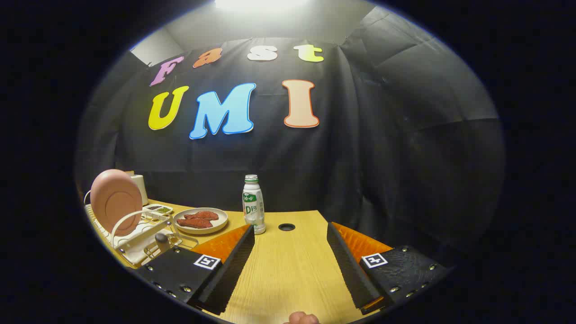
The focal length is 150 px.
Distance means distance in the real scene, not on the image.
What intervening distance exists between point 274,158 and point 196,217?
0.41 m

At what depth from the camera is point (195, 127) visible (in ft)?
1.93

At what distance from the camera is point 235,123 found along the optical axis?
599mm

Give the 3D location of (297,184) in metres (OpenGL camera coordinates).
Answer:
(0.024, -0.082, -0.622)

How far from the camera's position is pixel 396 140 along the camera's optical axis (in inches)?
17.99

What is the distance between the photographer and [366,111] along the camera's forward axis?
0.61m

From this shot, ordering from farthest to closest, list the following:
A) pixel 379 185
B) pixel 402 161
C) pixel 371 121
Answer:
1. pixel 371 121
2. pixel 379 185
3. pixel 402 161

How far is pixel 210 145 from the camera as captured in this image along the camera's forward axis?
1.940ft

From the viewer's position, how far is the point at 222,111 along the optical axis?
59.8 centimetres

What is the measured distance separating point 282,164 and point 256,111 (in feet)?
1.00

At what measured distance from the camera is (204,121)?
0.59 m

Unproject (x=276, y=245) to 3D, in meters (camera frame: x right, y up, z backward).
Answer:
(-0.037, -0.212, -0.305)

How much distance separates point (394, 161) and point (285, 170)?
0.45 metres

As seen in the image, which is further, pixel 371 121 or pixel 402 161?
pixel 371 121

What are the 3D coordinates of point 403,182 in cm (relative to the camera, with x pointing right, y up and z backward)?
(40.1, -5.8, -41.6)

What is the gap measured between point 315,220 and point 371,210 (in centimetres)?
29.3

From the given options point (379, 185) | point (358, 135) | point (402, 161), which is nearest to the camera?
point (402, 161)

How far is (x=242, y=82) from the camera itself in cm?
61.3

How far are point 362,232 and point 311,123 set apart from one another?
2.068ft

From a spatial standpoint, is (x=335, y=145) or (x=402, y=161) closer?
(x=402, y=161)

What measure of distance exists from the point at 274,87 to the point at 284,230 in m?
0.71

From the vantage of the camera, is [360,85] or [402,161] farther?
[360,85]

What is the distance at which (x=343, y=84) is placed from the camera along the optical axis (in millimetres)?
657
